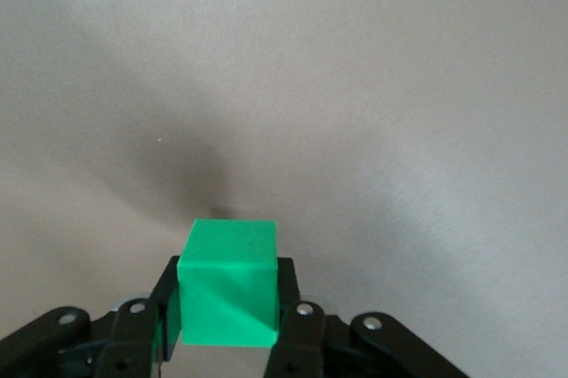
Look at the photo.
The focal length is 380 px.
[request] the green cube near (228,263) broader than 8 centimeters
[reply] no
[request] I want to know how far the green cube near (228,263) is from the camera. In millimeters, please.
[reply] 128
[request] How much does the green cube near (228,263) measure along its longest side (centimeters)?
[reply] 4.6
